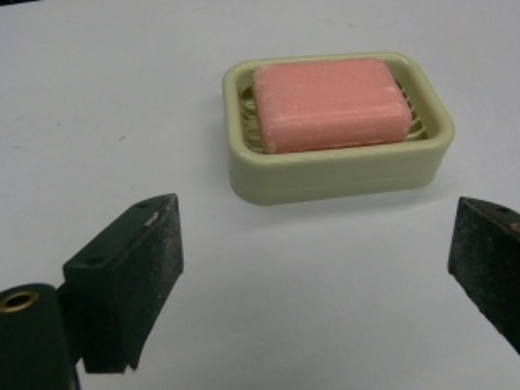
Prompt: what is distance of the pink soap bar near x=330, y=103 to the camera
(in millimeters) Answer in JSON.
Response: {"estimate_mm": 176}

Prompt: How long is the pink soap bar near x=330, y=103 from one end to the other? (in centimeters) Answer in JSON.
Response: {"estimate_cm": 7.3}

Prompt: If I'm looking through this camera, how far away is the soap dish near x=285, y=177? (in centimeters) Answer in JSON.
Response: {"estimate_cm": 17.6}

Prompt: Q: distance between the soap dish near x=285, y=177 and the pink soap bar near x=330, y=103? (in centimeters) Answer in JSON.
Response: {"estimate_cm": 4.4}

